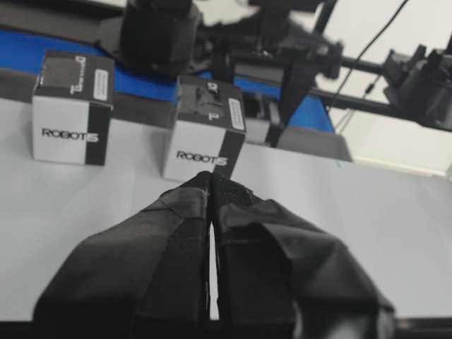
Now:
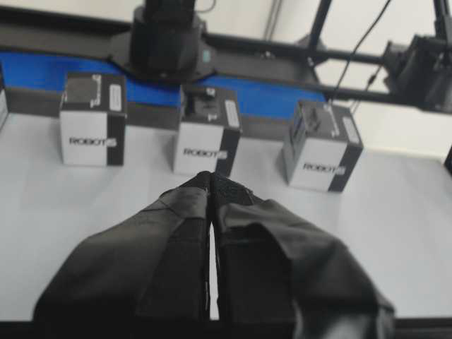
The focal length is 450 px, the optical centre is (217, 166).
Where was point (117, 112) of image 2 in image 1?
[102, 102]
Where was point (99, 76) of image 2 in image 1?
[83, 58]
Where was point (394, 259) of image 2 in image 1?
[411, 296]
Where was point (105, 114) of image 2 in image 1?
[87, 103]
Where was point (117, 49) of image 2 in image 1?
[106, 34]
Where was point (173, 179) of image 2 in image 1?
[162, 184]
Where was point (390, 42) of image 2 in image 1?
[392, 51]
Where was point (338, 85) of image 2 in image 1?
[338, 92]
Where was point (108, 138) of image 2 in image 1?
[88, 131]
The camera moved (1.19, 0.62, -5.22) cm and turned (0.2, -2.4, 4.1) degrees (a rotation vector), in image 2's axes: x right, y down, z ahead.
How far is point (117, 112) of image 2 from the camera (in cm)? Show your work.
In image 1: (102, 102)
Lens distortion: small
Without the rotation = (102, 102) rotated by (-0.2, 2.4, -4.1) degrees = (118, 112)
Parallax in x = 118 - 117 = 1 px, too small to triangulate
Estimated depth ≈ 33.9 cm
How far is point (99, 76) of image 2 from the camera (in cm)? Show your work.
In image 1: (83, 58)
Lens distortion: small
Without the rotation = (83, 58) rotated by (-0.2, 2.4, -4.1) degrees = (96, 70)
Parallax in y = 70 - 76 = -6 px, too small to triangulate
Estimated depth ≈ 37.3 cm
